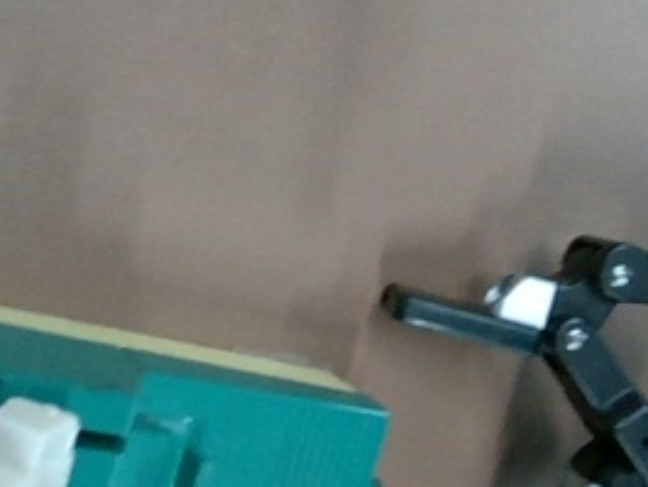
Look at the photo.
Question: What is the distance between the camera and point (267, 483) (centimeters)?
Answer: Somewhere near 21.4 cm.

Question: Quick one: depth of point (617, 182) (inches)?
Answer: I'd estimate 11.7 in.

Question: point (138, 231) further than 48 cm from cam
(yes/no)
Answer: no

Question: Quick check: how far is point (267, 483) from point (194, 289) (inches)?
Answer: Estimated: 1.9 in.

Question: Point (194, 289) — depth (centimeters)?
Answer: About 23.0 cm.

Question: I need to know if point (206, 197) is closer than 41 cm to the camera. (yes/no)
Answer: yes

